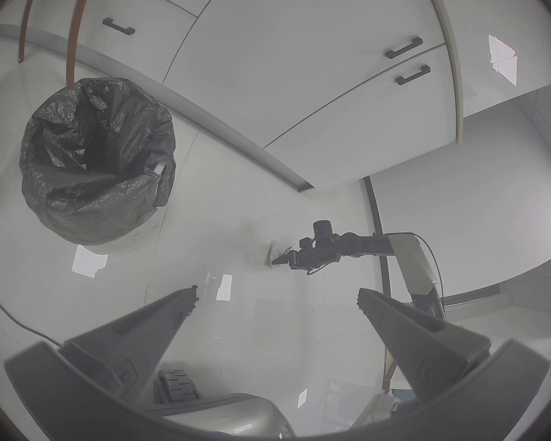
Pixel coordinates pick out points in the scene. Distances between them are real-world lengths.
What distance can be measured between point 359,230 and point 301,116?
141.5 centimetres

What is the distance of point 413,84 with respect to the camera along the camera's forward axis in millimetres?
295

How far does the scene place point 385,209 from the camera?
2.107m

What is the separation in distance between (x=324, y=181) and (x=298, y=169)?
145 millimetres

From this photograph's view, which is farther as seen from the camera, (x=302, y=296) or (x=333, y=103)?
(x=302, y=296)

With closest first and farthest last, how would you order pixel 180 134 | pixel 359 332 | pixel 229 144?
pixel 180 134, pixel 229 144, pixel 359 332

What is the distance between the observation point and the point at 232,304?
48.5cm

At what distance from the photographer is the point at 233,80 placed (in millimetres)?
355

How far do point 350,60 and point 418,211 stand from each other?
2196 mm

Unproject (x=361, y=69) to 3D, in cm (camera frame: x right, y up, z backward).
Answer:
(21.3, 36.8, -29.9)

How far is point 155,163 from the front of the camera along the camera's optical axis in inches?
7.81

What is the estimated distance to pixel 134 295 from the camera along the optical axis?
30.6cm

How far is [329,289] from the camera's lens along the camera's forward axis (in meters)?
0.900

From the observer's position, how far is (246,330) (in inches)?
19.36

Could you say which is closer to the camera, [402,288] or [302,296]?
[302,296]

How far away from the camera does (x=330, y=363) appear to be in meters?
0.748

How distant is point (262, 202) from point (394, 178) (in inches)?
90.32

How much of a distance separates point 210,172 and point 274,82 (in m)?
0.344

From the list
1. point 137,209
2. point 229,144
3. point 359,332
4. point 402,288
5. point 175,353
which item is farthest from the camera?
point 402,288

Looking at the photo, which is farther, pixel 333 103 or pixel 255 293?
pixel 255 293

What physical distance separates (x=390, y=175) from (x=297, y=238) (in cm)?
218.3

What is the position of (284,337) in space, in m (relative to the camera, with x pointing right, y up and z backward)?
(0.035, -0.454, -0.590)

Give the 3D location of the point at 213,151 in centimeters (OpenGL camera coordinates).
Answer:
(-22.7, 24.7, -56.8)
